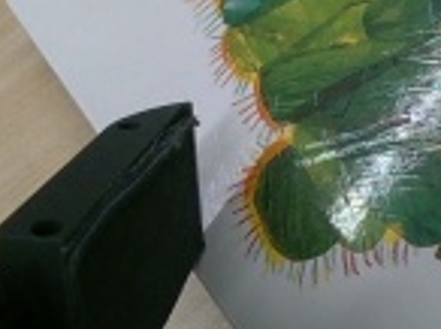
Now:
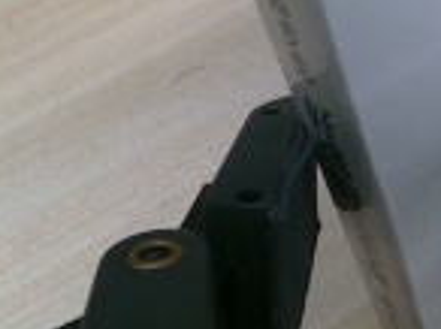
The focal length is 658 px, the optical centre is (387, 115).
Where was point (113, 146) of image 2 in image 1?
out of view
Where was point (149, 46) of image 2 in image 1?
out of view
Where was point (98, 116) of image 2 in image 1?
out of view
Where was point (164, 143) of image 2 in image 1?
out of view
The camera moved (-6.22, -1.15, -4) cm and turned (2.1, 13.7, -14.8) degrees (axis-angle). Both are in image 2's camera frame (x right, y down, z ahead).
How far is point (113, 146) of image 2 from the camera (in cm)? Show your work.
Match in image 1: out of view, so can't triangulate
Estimated depth ≈ 15.2 cm
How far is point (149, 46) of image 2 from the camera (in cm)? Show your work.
Match in image 1: out of view, so can't triangulate
Estimated depth ≈ 16.8 cm
